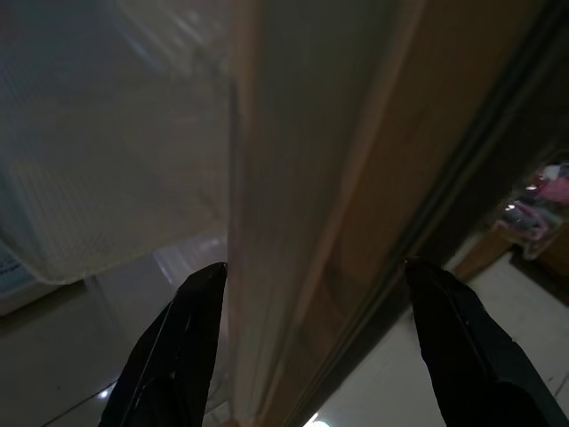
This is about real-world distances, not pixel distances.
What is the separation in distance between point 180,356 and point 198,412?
1.9cm

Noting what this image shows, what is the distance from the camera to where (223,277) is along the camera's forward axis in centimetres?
11.0

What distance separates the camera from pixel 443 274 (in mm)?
93

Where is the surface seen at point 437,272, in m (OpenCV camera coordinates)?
(0.040, 0.017, 0.094)

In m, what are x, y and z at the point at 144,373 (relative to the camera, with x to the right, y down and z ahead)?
(-0.027, 0.031, 0.068)

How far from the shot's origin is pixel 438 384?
0.279 ft

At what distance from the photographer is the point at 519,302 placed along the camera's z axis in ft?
2.88

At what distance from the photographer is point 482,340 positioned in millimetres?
73

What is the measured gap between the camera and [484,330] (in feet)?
0.25

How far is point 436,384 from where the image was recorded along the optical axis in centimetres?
8.6

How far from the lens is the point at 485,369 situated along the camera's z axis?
68mm

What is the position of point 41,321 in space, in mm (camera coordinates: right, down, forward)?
(-567, 264, 834)

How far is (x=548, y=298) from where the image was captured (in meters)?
0.90
